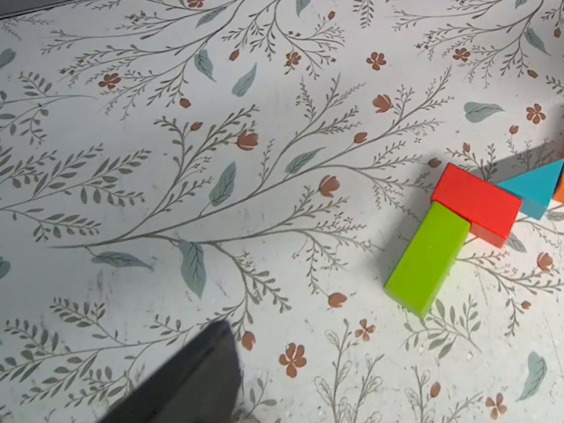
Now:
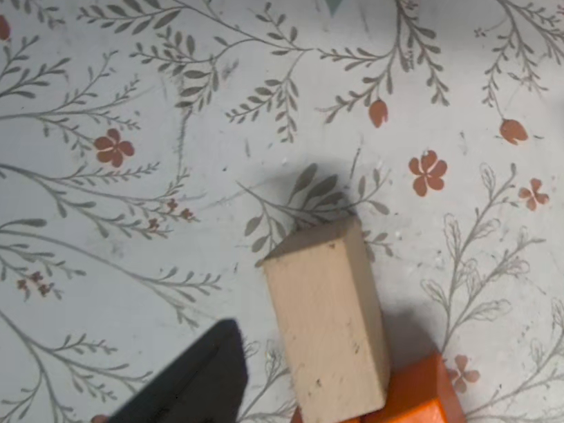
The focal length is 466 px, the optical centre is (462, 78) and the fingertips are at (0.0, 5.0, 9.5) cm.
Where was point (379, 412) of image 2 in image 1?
out of view
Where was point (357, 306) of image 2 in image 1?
out of view
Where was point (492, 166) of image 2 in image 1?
[332, 328]
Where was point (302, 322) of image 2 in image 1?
out of view
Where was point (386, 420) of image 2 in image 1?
out of view
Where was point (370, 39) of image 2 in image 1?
[229, 298]
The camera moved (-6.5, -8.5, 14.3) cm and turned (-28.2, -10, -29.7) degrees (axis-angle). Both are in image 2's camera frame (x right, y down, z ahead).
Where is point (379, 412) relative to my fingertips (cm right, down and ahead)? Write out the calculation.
Same point in image 1: out of view, so can't triangulate
Depth ≈ 16.8 cm
Right of the camera ≈ -3.0 cm
Down from the camera ≈ 11.3 cm
Offset = (right, down, depth) - fingertips = (-3.0, 11.3, 16.8) - (0.0, 5.0, 9.5) = (-3.0, 6.3, 7.3) cm
Is that point where the fingertips would close? no
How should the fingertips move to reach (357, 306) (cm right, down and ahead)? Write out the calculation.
Same point in image 1: out of view, so can't triangulate
Depth ≈ 16.4 cm
Right of the camera ≈ -3.7 cm
Down from the camera ≈ 7.5 cm
Offset = (right, down, depth) - fingertips = (-3.7, 7.5, 16.4) - (0.0, 5.0, 9.5) = (-3.7, 2.5, 6.9) cm
Is that point where the fingertips would close? no
